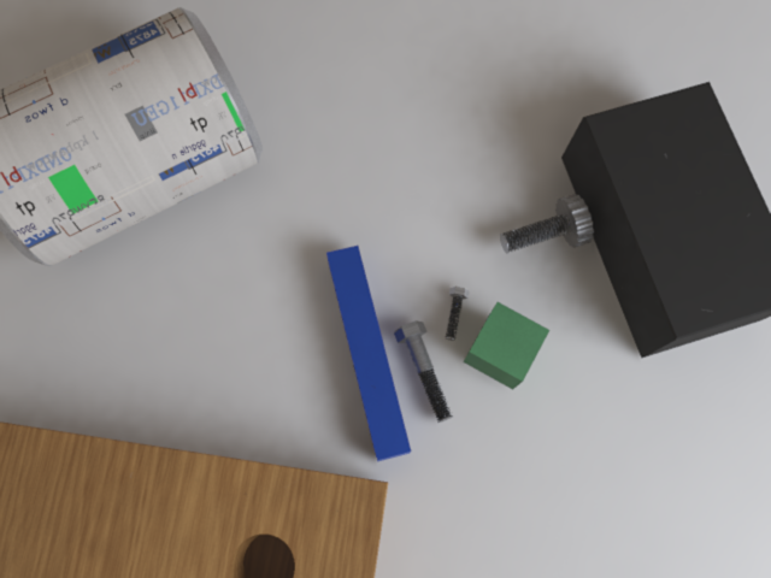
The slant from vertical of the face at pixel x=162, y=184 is 16°.
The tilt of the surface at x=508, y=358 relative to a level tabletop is 0°.
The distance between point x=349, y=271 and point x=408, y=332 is 1.5 inches.
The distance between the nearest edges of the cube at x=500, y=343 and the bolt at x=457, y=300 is 0.3 inches.
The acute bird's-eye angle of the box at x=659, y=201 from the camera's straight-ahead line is 20°.
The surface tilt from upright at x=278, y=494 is 90°.
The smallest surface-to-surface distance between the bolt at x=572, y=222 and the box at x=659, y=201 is 0.2 inches.
